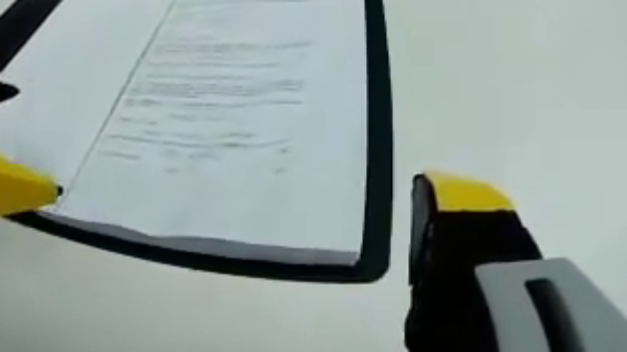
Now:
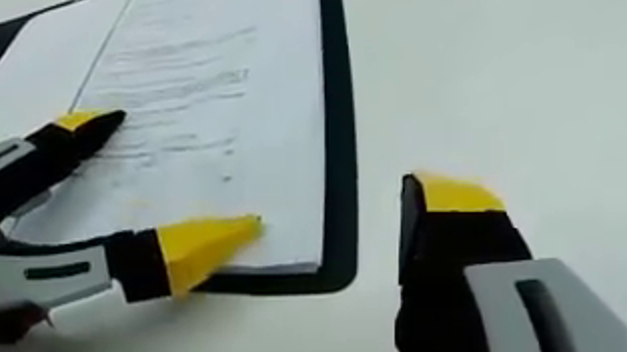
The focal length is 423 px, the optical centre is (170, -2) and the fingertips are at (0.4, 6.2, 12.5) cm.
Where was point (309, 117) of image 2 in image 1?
[356, 129]
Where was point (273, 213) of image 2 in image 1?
[321, 209]
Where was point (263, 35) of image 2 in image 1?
[315, 50]
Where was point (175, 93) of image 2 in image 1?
[228, 90]
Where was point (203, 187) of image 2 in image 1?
[258, 180]
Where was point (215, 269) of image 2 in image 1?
[263, 256]
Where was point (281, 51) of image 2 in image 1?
[332, 67]
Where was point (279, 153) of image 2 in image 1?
[329, 157]
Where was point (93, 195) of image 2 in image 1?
[147, 177]
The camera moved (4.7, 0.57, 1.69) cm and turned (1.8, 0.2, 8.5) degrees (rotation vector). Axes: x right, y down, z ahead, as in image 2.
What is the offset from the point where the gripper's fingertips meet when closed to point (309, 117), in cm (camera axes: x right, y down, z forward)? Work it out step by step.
Same point in image 1: (356, 129)
Lens distortion: too large to triangulate
Depth by eye ≈ 20.5 cm
Right of the camera ≈ 7.2 cm
Down from the camera ≈ 6.2 cm
From the fingertips = (right, down, depth) - fingertips = (7.2, 6.2, 20.5) - (0.4, 6.2, 12.5) = (6.8, 0.0, 8.0) cm
Between the fingers? no
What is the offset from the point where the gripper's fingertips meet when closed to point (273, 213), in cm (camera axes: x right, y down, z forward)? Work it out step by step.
Same point in image 1: (321, 209)
Lens distortion: too large to triangulate
Depth by eye ≈ 16.8 cm
Right of the camera ≈ 4.6 cm
Down from the camera ≈ 9.6 cm
From the fingertips = (right, down, depth) - fingertips = (4.6, 9.6, 16.8) - (0.4, 6.2, 12.5) = (4.2, 3.4, 4.3) cm
Between the fingers? no
